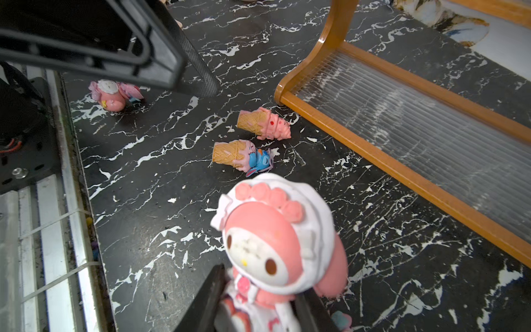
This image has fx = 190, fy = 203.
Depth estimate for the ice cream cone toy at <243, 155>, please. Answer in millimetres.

218

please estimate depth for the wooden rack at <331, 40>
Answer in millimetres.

298

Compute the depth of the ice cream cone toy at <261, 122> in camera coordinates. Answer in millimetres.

243

